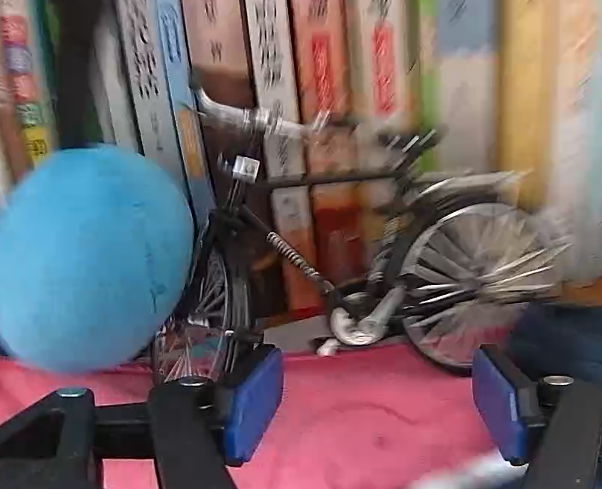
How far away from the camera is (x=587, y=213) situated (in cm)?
23.0

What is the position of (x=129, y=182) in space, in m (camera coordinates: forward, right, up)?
(0.169, -0.054, 0.019)

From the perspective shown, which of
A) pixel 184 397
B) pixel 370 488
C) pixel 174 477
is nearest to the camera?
pixel 174 477

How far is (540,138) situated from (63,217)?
0.621 feet

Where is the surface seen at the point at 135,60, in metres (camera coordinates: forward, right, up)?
(0.180, -0.059, 0.063)

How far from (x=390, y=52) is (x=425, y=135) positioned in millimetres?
35

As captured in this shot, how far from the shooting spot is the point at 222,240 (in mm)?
194

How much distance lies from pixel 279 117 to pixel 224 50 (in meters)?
0.032

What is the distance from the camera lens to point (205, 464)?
0.258 ft

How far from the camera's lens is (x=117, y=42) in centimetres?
17.7

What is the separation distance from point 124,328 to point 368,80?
0.125 meters

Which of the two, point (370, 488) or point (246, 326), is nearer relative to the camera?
point (370, 488)

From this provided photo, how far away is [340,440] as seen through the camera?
6.61 inches

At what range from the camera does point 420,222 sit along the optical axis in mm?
200

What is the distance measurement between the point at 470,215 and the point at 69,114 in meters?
0.151

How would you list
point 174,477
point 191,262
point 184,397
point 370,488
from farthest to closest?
point 191,262
point 370,488
point 184,397
point 174,477

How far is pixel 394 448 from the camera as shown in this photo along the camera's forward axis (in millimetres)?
162

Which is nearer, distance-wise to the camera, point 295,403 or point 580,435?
point 580,435

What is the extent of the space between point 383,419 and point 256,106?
4.69 inches

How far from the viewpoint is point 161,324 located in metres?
0.188

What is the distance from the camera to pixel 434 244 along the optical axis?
0.653 feet

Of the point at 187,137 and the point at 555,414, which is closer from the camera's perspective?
the point at 555,414

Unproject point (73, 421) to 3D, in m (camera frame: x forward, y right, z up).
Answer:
(0.087, -0.040, -0.030)
